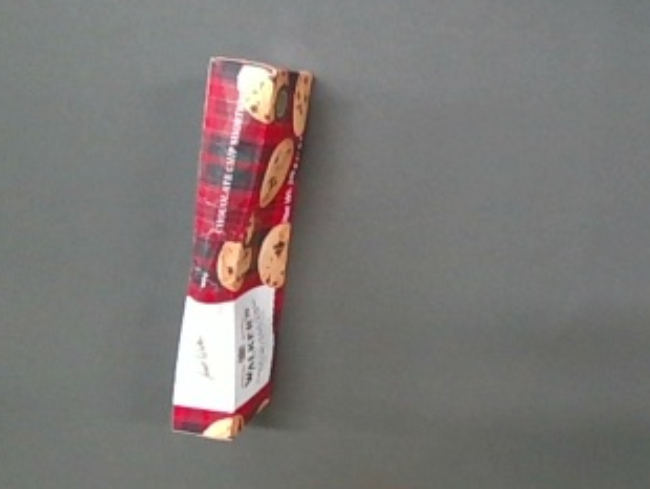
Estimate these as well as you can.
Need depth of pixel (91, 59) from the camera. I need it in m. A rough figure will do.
I'd say 0.57 metres.
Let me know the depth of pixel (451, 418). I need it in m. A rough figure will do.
That's 0.57 metres.
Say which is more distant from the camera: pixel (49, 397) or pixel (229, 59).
Pixel (49, 397), by depth.
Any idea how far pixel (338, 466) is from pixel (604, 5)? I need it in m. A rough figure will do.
Looks like 0.37 metres.
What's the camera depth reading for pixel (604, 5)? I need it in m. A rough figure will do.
I'd say 0.52 metres.
